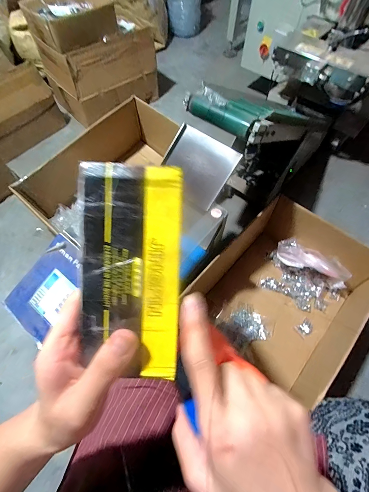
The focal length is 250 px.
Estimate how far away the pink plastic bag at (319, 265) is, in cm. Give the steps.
Edges: (277, 244), (348, 280)
Real size ≈ 26.4 cm
Apparent size = √((348 - 277)² + (280 - 244)²) = 80 px
Depth = focal length × real size / apparent size = 250 × 26.4 / 80 = 82.5 cm
